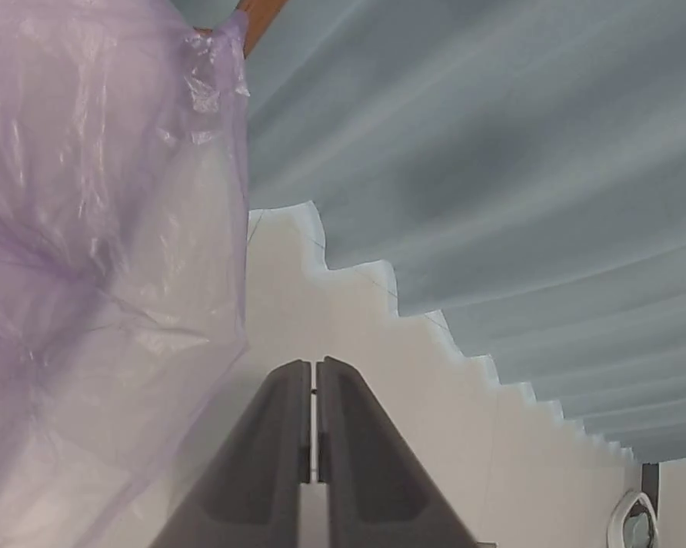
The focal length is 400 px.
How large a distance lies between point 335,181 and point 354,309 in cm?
29.1

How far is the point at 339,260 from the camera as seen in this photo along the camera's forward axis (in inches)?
27.70

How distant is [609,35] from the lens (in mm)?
338

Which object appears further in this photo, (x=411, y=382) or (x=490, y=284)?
(x=411, y=382)

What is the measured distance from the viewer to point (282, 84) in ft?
1.624

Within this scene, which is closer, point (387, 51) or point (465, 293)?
point (387, 51)

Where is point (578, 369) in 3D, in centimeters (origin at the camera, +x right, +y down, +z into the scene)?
(53.4, 24.0, 86.8)

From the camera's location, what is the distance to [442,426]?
89.5 cm

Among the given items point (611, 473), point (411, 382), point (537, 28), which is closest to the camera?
point (537, 28)

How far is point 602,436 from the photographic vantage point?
56.49 inches

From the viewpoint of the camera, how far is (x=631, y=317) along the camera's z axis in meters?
0.658

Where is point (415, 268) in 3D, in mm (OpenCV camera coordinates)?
(142, -8, 788)

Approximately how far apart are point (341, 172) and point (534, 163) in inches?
10.57

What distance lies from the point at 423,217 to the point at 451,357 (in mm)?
511

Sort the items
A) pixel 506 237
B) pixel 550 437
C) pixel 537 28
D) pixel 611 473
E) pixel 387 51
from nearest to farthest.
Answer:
pixel 537 28 < pixel 387 51 < pixel 506 237 < pixel 550 437 < pixel 611 473

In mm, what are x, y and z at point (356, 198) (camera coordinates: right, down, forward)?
(23, -122, 649)

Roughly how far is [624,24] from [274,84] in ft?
1.455

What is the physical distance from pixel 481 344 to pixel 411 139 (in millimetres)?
551

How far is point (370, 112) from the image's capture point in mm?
401

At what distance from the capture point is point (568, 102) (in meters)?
0.392

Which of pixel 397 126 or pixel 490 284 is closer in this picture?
pixel 397 126

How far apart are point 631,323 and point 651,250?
22.7 centimetres

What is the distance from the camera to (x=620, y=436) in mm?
1336
